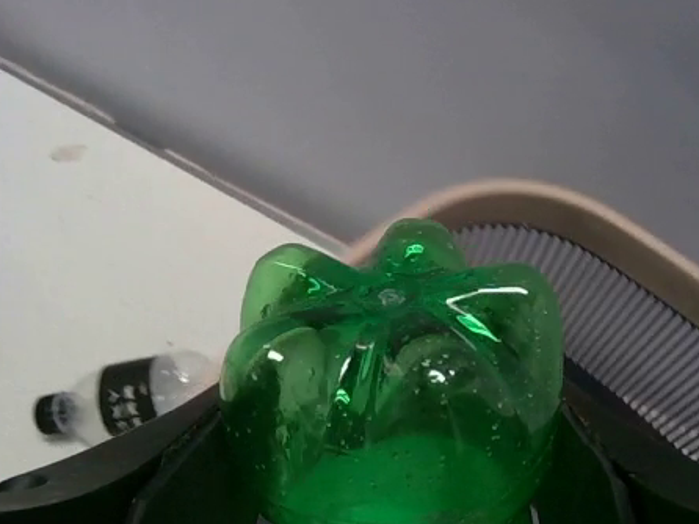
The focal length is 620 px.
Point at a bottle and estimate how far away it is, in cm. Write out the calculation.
Pixel: (116, 399)
Opposite edges: (43, 432), (207, 357)
Size in pixels = √((207 - 43)² + (432 - 357)²) = 180 px
Real size ≈ 13.8 cm
Distance = focal length · real size / size in pixels = 620 · 13.8 / 180 = 47.5 cm
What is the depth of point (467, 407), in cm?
10.8
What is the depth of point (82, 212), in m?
0.610
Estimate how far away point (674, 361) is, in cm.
31.7
